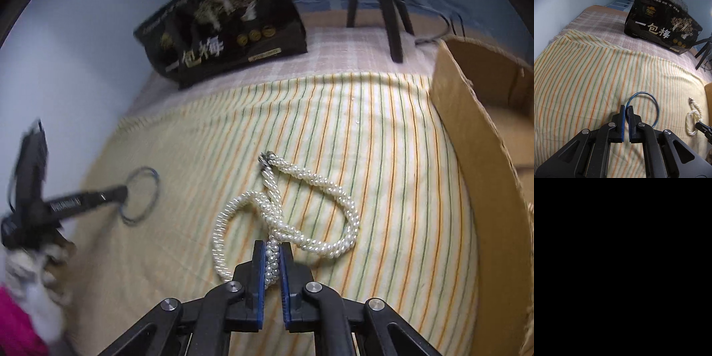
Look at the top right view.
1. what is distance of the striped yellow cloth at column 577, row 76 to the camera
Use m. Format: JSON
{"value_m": 0.129}
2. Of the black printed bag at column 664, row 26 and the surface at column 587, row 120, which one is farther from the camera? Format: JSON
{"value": "black printed bag at column 664, row 26"}
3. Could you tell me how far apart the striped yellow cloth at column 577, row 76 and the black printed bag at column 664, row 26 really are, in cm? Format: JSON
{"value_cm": 24.3}
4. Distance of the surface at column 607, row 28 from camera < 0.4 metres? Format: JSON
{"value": true}
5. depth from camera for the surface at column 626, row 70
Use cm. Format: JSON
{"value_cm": 15.7}
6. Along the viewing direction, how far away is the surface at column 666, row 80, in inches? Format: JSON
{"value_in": 6.9}
